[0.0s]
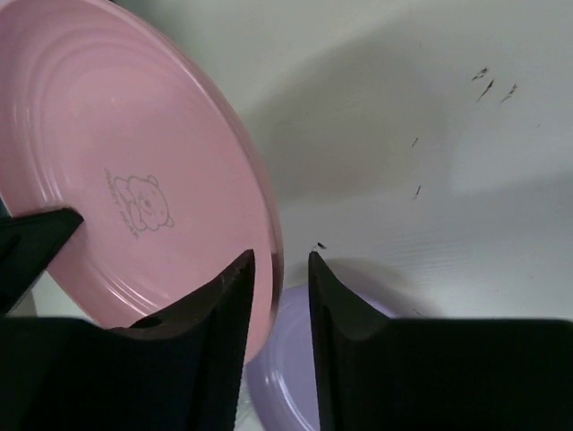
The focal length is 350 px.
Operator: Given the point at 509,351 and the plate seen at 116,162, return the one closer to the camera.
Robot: The point at 509,351 is in front.
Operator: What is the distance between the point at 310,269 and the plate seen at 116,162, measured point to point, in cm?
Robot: roughly 13.3 centimeters
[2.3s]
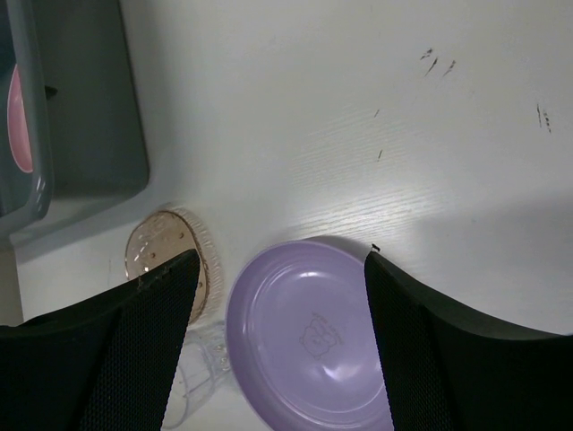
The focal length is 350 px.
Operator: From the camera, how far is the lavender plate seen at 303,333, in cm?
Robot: Maybe 34.7 centimeters.
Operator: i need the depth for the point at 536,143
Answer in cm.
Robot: It's roughly 24.5 centimeters from the lens.
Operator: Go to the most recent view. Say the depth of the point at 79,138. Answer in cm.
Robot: About 36.9 centimeters.
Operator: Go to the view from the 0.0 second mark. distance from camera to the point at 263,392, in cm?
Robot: About 35.4 centimeters.
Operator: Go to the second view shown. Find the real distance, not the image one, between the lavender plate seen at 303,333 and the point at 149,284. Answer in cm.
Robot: They're about 26.8 centimeters apart.
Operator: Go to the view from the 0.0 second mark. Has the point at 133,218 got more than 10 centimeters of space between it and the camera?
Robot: Yes
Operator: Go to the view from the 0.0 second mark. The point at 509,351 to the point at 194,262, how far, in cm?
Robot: Looks like 18.3 centimeters.
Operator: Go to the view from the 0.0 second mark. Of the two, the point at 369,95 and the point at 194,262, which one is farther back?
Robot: It's the point at 369,95.
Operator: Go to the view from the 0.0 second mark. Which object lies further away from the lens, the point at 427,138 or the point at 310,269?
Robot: Farther: the point at 427,138
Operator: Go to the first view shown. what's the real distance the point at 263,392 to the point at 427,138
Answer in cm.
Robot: Close to 28.5 centimeters.
